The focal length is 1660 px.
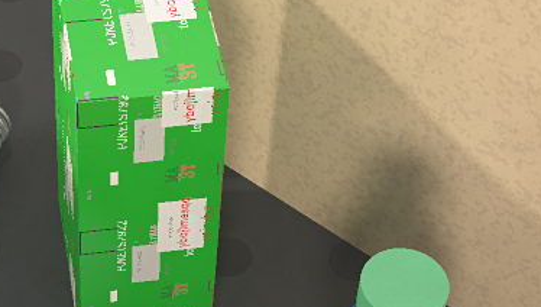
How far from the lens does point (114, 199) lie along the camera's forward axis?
65.1 cm

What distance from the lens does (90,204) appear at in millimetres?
651

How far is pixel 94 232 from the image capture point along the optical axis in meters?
0.665

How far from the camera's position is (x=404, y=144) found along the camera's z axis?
0.714 metres

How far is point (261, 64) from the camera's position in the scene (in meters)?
0.743

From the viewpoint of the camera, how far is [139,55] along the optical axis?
62.3 cm
